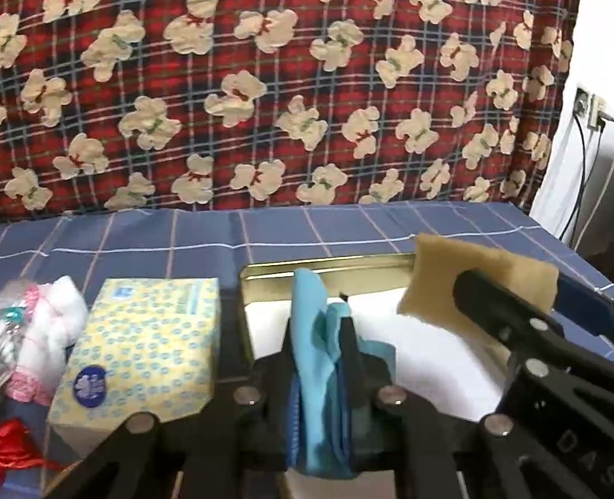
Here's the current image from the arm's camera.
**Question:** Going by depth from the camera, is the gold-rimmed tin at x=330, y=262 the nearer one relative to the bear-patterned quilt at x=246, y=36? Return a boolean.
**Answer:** true

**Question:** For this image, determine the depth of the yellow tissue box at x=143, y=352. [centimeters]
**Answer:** 17.7 cm

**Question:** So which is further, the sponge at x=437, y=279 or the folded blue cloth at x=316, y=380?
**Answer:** the sponge

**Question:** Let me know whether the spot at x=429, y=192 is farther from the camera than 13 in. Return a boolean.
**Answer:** true

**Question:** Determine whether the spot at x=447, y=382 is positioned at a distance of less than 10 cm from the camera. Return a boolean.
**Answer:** false

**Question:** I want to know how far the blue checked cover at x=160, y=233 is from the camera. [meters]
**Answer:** 0.392 m

